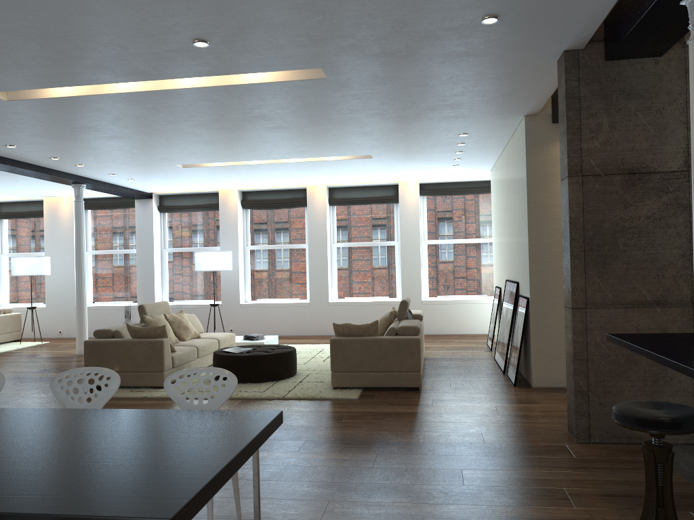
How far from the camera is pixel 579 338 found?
4.56 meters

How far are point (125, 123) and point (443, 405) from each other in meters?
4.47

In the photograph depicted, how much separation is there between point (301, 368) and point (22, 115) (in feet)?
14.6

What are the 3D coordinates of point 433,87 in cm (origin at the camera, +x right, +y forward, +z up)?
(78, 545, 157)

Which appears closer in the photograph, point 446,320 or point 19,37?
point 19,37

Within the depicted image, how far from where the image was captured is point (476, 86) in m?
5.47

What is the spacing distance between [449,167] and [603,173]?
562cm

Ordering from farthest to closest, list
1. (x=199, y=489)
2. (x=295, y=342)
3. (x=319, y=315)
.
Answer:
(x=319, y=315) > (x=295, y=342) > (x=199, y=489)

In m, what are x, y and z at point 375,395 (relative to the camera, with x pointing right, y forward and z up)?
(0.30, 6.40, -1.45)

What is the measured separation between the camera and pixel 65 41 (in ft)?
13.7

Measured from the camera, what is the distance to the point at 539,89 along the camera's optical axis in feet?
18.4

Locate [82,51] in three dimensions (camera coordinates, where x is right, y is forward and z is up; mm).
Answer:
(-1914, 4346, 1512)

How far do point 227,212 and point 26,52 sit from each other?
7.97 m

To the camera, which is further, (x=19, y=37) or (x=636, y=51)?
(x=636, y=51)

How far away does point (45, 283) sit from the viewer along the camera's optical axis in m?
13.2

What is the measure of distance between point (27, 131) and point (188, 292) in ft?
21.0

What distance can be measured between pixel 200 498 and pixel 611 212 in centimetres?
382

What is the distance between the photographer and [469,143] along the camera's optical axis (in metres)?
8.12

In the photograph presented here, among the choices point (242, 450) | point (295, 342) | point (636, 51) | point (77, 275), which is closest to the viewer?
point (242, 450)

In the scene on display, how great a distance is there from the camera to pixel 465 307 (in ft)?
38.1

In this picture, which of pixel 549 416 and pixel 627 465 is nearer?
pixel 627 465

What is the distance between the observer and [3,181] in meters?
10.4

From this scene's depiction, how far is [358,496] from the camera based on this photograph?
3621 mm
